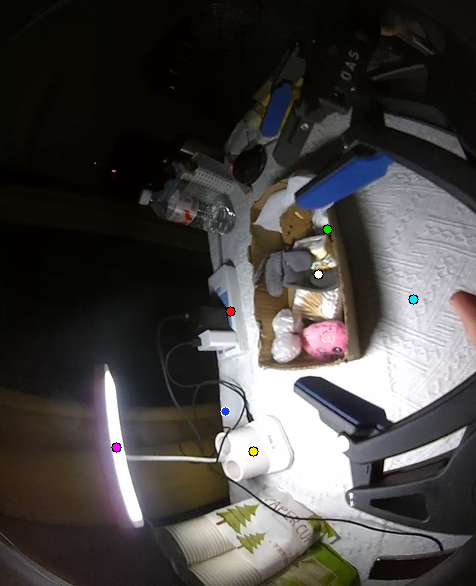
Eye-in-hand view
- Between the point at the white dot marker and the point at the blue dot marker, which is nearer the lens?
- the point at the white dot marker
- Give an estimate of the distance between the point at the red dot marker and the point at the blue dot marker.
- 8.2 in
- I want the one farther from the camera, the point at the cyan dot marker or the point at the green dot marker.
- the point at the green dot marker
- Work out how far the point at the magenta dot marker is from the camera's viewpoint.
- 5.3 in
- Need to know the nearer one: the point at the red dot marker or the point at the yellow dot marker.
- the point at the yellow dot marker
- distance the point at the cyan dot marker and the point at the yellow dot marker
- 12.6 in
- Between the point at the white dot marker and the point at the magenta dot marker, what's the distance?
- 11.3 in
